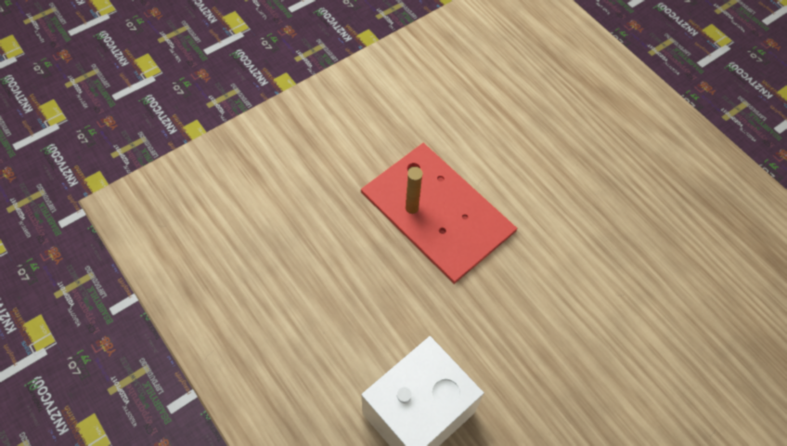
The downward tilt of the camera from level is 61 deg.
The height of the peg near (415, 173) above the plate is 0.070 meters.
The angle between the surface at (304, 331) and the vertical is 90 deg.
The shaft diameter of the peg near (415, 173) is 0.015 meters.
